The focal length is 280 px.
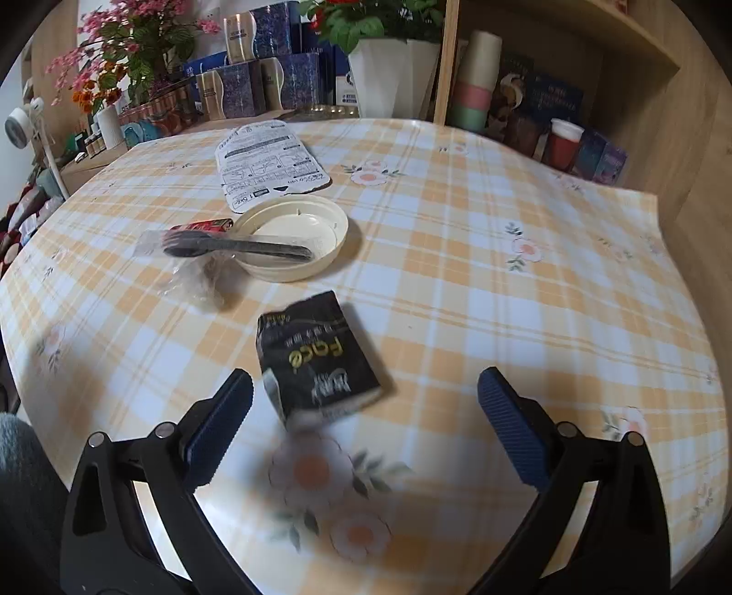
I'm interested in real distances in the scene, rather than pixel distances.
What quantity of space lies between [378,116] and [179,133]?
0.618 metres

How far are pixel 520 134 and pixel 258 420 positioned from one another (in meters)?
0.572

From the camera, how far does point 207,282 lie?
0.158 metres

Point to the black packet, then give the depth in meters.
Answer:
(315,361), 0.127 meters

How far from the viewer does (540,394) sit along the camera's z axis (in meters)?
0.136

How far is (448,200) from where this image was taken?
0.868 feet

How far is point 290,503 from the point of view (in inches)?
3.91

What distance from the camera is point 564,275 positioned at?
202 millimetres

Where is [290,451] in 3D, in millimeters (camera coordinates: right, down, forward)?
(-36, 76, 116)

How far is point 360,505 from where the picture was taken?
10.1 centimetres

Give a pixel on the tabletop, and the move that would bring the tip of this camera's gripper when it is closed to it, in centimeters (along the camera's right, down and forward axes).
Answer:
(503,283), offset (10.1, -4.4, 6.3)

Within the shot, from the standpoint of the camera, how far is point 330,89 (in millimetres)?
597

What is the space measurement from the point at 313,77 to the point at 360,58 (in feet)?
0.895

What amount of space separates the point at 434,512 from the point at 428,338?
0.098 m

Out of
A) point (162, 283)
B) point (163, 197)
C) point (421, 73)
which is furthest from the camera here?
point (421, 73)

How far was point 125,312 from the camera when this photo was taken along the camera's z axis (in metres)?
0.160

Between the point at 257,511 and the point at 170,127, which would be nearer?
the point at 257,511

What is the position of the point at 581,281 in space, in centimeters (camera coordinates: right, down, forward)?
(19.2, -1.1, 19.9)

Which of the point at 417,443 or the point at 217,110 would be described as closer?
the point at 417,443
